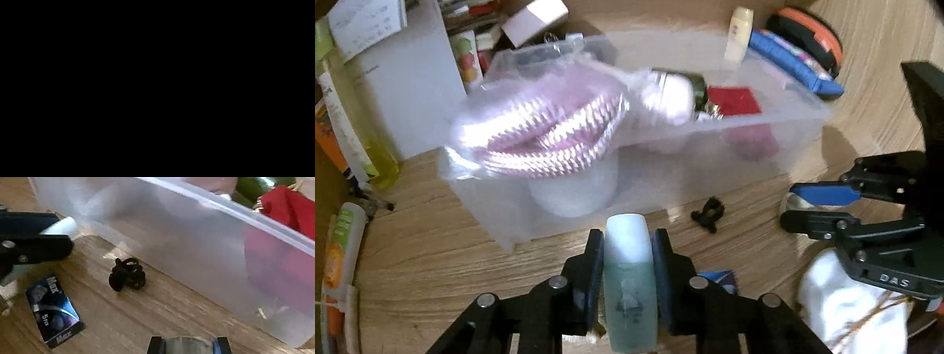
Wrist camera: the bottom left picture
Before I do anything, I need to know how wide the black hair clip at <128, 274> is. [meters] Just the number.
0.022
